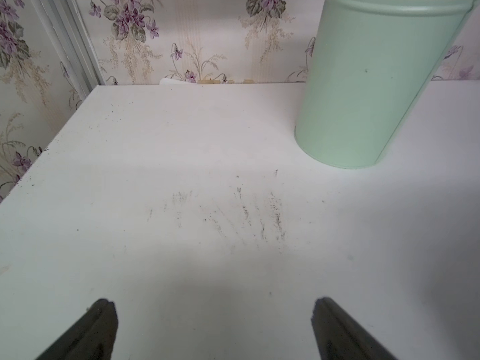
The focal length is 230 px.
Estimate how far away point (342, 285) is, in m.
0.17
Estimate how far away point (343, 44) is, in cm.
18.2
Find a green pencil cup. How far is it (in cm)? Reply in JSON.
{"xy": [389, 28], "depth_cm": 15.6}
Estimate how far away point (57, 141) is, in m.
0.31
